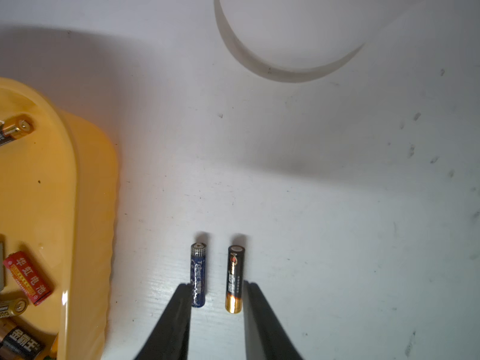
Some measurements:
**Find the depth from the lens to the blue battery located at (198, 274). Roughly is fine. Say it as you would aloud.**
sixteen centimetres

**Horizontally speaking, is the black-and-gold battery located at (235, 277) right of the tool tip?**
yes

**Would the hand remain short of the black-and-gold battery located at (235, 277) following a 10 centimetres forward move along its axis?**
no

